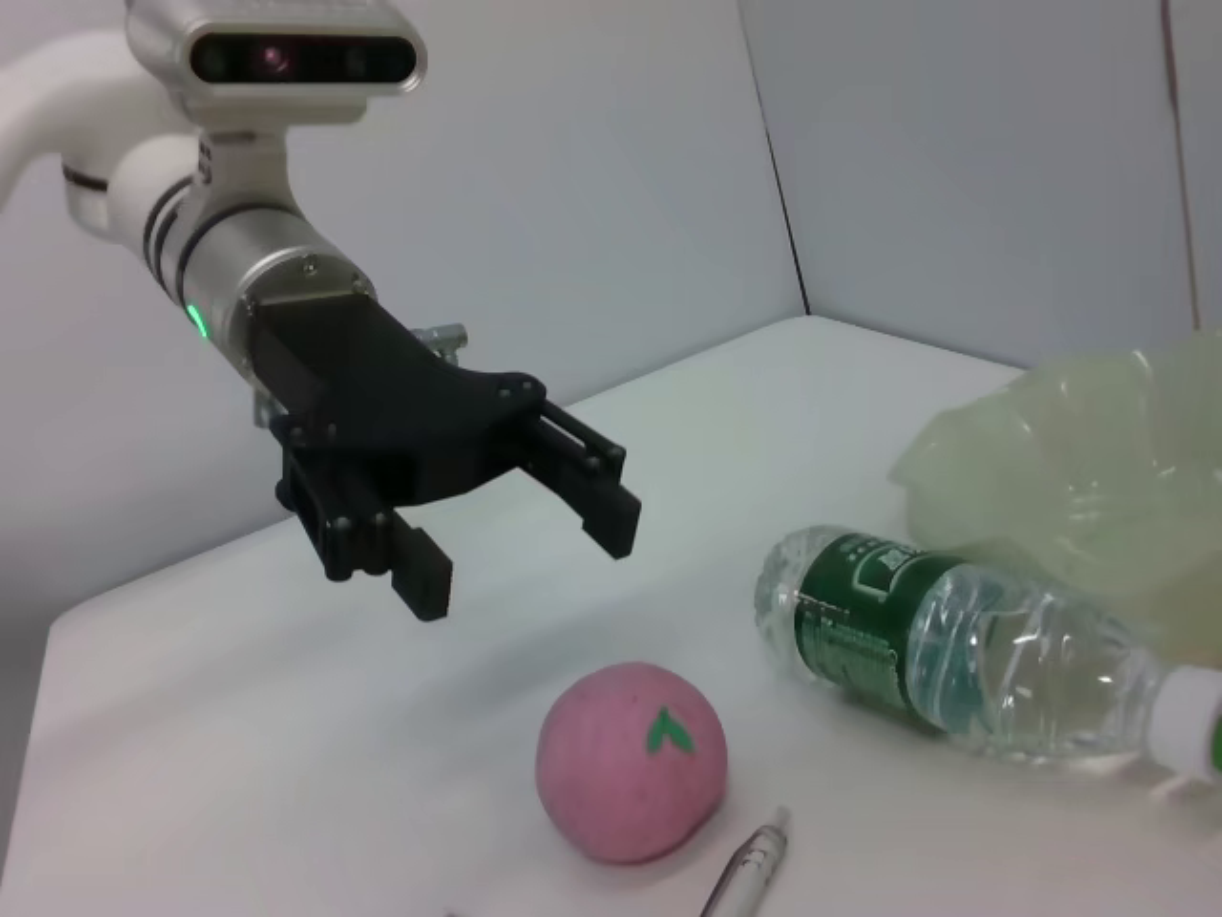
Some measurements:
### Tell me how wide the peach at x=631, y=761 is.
6.8cm

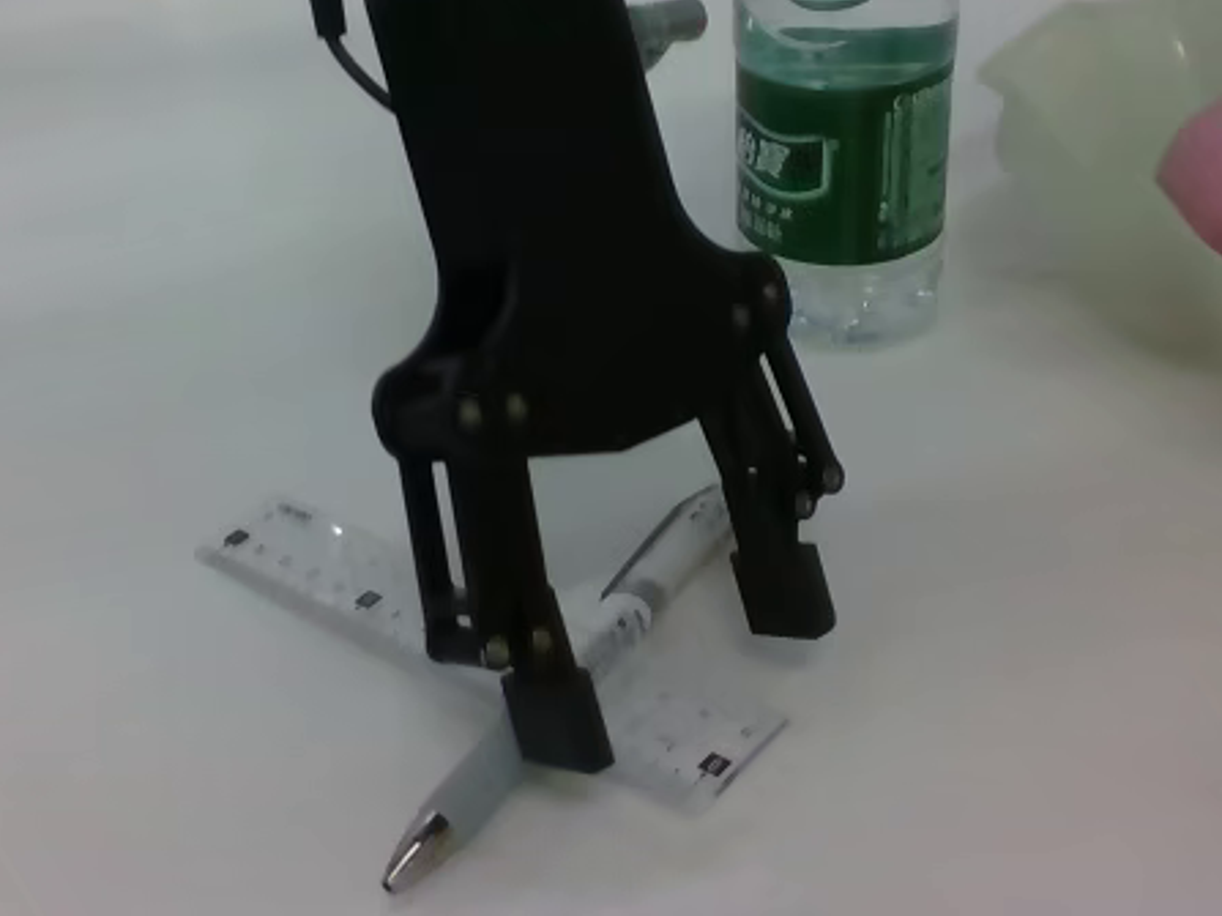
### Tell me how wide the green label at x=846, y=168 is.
5.7cm

